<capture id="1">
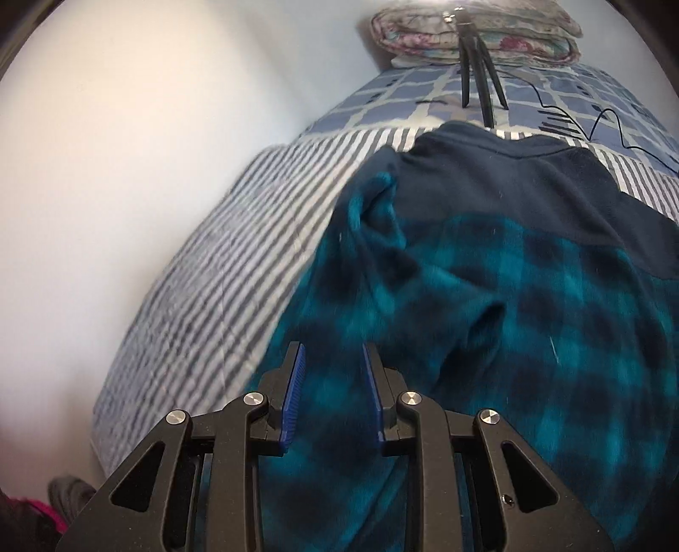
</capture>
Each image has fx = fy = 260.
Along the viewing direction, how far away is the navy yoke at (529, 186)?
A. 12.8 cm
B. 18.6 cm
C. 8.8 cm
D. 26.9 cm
B
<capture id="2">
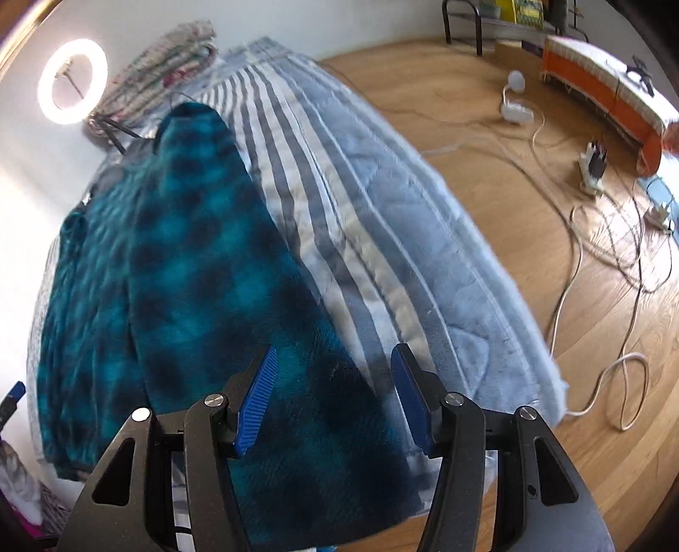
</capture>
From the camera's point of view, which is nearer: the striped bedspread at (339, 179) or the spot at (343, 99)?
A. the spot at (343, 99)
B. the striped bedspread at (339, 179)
B
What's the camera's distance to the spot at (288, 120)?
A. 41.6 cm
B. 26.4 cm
B
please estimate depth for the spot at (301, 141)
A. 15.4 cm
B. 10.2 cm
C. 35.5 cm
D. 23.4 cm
D
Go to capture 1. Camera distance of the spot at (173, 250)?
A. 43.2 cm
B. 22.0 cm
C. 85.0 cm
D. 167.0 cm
A
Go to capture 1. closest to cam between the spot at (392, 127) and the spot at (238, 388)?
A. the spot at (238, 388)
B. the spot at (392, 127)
A
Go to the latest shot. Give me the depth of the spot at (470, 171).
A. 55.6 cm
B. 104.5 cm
A
